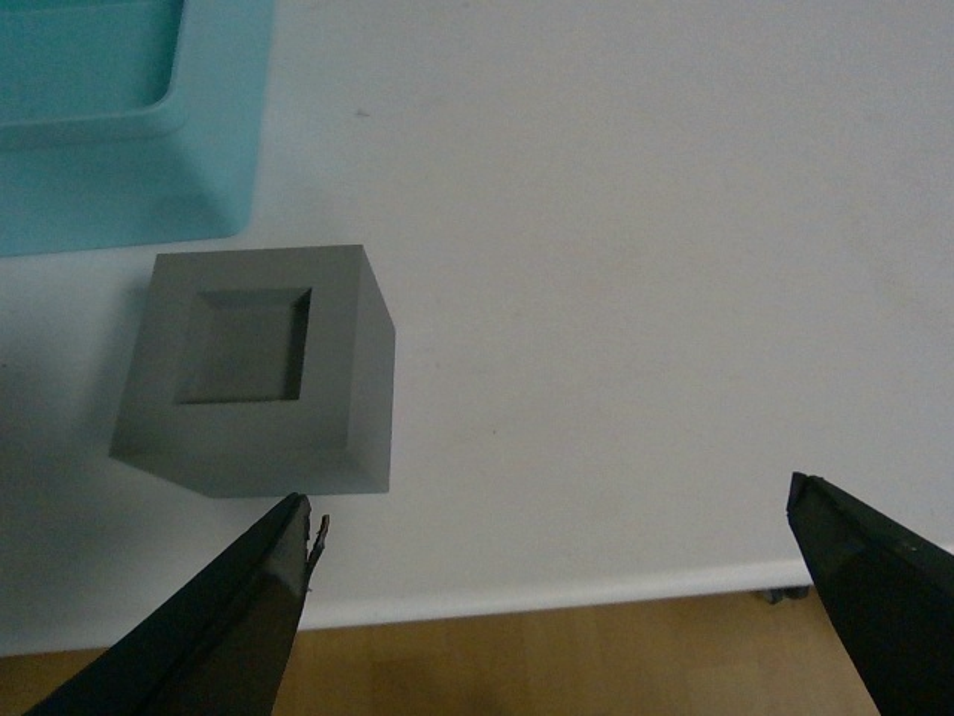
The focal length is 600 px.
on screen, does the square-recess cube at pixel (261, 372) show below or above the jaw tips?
Above
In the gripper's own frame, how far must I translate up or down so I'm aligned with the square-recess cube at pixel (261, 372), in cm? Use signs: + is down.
5.4
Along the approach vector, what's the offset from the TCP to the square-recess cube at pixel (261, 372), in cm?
13.3
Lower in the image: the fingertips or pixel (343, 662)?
Pixel (343, 662)
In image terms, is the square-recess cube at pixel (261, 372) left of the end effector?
Yes
